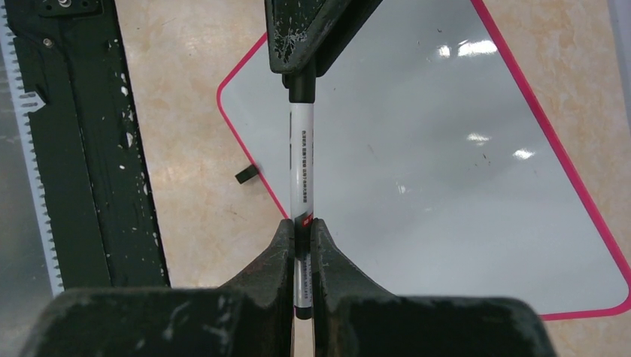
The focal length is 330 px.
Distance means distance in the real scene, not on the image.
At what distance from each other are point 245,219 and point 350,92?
222 millimetres

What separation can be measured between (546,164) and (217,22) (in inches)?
15.66

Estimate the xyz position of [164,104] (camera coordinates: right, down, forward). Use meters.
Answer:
(-0.192, -0.093, 0.410)

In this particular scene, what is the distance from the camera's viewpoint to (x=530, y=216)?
0.249 metres

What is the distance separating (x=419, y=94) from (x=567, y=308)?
0.210 metres

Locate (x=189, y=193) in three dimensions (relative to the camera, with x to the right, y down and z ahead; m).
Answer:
(-0.160, 0.019, 0.413)

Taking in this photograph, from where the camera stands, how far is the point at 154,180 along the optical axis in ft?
1.337

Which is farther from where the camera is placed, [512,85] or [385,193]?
[385,193]

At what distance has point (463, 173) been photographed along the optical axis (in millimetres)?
264

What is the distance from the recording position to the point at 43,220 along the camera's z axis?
385 millimetres

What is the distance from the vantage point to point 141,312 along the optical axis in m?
0.031

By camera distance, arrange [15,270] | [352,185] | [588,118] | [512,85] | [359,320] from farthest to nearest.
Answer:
1. [588,118]
2. [15,270]
3. [352,185]
4. [512,85]
5. [359,320]

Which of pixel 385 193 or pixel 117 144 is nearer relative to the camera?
pixel 385 193

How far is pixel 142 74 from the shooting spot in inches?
16.05

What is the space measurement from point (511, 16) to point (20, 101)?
66.3 cm

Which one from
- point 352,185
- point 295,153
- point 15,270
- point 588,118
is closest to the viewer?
point 295,153

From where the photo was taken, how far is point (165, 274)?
1.336 feet

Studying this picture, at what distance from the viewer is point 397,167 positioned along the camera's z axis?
29.3 centimetres

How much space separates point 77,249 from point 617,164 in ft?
2.512

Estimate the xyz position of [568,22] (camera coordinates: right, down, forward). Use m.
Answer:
(0.381, -0.234, 0.487)

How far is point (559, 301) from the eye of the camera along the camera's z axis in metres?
0.260

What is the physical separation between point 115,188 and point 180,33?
8.37 inches

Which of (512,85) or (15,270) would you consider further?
(15,270)
